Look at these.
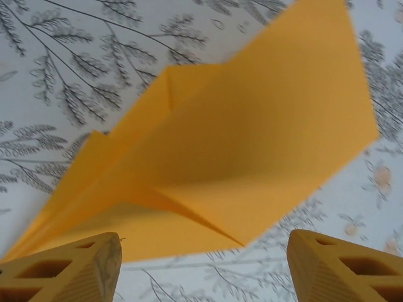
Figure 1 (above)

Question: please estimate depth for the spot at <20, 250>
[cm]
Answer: approximately 12.2 centimeters

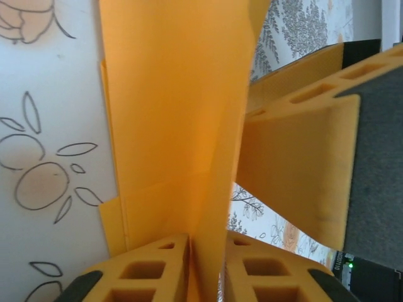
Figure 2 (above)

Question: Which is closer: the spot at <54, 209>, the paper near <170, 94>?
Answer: the spot at <54, 209>

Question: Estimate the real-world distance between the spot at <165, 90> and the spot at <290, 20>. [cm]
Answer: approximately 15.8 centimeters

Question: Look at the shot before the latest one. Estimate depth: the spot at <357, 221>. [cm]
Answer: approximately 16.8 centimeters

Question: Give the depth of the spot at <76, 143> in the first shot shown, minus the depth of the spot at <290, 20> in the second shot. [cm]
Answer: -7.0 centimeters

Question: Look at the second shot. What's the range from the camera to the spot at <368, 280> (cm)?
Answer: approximately 32.4 centimeters

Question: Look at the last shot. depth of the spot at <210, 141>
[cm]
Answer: approximately 9.6 centimeters

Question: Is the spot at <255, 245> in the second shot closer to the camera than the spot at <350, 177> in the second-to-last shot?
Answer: yes

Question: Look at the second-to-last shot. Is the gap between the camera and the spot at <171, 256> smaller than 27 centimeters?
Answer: yes

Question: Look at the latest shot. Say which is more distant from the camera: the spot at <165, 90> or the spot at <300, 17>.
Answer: the spot at <300, 17>

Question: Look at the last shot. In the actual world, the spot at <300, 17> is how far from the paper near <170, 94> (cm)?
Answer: approximately 18.5 centimeters

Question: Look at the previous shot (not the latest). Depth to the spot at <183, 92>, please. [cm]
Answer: approximately 13.1 centimeters

